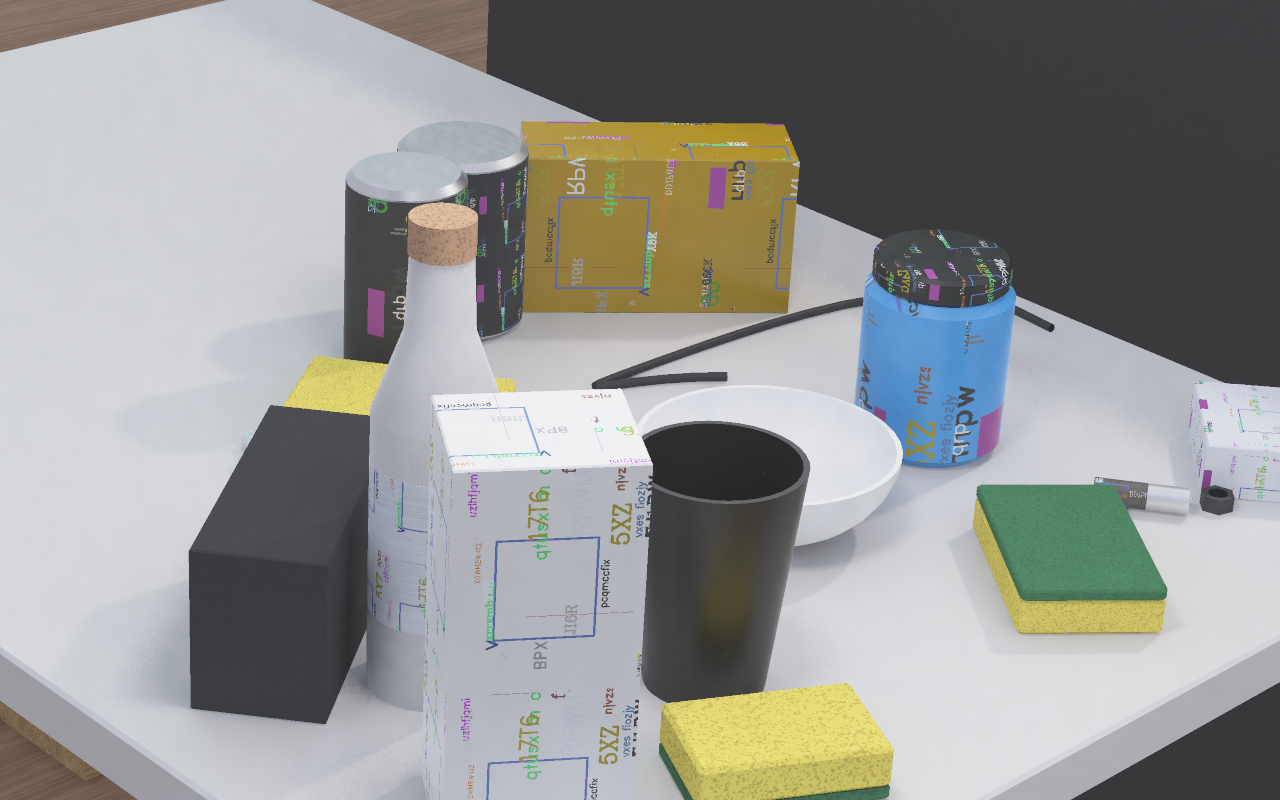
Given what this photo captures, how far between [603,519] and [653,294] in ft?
1.912

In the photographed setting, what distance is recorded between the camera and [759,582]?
138.1cm

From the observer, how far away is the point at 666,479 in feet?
4.669

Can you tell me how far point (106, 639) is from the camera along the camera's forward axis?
1442mm

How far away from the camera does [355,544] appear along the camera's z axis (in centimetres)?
141.0

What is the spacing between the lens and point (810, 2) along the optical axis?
222.6 centimetres

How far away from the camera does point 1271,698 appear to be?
209.1 cm

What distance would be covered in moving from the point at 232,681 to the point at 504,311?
1.407 ft

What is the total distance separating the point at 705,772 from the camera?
1.319 metres

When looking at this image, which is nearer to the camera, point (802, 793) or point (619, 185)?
point (802, 793)

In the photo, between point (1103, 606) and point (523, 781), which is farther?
point (1103, 606)

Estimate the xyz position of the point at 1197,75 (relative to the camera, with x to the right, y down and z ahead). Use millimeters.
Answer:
(361, -210, 1994)

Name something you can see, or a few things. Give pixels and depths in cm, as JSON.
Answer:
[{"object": "sponge", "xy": [1068, 559], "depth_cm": 150.9}]

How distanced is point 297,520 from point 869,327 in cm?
38.2

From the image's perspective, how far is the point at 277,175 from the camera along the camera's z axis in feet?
6.471

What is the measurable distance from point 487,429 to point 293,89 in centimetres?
91.7

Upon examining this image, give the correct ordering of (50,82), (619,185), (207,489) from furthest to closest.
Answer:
(50,82) > (619,185) > (207,489)

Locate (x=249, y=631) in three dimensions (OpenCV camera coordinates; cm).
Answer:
(-17.3, 10.3, 136.8)
